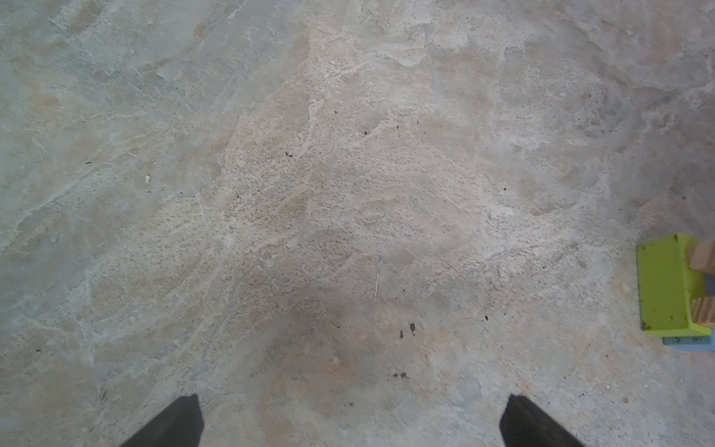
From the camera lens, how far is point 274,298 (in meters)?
0.192

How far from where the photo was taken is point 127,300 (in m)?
0.179

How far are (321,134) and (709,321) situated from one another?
259 mm

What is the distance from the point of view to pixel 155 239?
192 mm

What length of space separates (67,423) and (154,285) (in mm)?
71

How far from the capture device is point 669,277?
216 millimetres

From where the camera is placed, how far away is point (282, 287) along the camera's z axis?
19.5 cm

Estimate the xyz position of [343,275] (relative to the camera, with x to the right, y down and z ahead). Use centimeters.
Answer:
(-0.9, 3.1, 20.3)

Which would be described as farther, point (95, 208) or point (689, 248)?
point (689, 248)

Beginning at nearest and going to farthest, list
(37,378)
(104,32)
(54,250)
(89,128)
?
(37,378) < (54,250) < (89,128) < (104,32)

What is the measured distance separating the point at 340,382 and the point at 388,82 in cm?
20.6

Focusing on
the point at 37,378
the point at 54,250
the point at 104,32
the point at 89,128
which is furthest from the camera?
the point at 104,32

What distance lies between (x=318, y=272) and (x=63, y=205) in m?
0.156

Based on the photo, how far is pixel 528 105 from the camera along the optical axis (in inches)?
10.77

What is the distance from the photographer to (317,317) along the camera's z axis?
19.3 centimetres

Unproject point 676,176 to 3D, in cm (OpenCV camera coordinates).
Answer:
(26.5, -3.7, 27.4)

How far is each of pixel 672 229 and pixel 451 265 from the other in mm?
188

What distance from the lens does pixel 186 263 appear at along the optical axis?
19.0 cm

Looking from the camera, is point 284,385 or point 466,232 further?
point 466,232

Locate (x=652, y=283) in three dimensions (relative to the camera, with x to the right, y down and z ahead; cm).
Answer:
(20.2, 3.9, 22.6)

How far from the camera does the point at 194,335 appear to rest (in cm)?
17.9

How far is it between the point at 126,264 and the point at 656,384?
1.115 ft

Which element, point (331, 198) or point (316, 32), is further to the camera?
point (316, 32)
